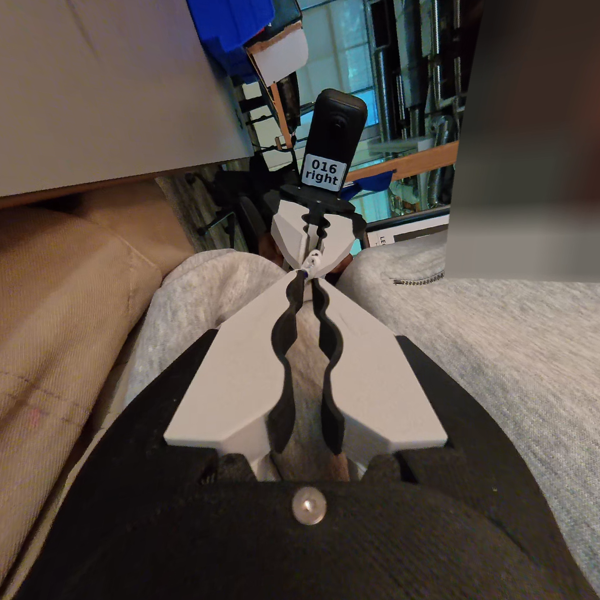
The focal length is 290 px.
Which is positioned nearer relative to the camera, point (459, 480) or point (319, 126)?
point (459, 480)

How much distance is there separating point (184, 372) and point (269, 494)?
43 mm

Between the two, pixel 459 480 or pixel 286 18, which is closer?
pixel 459 480

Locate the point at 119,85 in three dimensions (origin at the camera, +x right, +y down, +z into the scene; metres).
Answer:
(-0.098, -0.116, 0.167)

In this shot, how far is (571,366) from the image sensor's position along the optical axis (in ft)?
0.38

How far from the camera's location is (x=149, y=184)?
265 millimetres

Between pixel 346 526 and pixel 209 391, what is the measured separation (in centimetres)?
4.5

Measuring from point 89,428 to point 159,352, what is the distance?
4.0 centimetres

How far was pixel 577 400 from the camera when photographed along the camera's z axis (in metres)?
0.10

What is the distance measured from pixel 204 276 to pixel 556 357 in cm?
16.5

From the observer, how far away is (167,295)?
0.14 m

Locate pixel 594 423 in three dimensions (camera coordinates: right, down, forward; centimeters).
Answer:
(10.4, 4.4, 9.7)

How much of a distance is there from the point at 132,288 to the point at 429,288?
173mm

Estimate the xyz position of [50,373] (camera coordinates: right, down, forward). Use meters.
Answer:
(-0.090, 0.027, 0.109)

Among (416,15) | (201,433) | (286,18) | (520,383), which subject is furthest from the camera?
(416,15)

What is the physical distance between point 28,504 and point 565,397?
0.19m

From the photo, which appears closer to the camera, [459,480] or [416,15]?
[459,480]

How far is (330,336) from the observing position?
0.10 metres

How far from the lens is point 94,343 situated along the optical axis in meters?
0.12

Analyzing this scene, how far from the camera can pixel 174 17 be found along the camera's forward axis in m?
0.31

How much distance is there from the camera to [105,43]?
0.542 feet

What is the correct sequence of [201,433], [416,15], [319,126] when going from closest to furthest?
[201,433] → [319,126] → [416,15]

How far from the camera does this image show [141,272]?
159mm
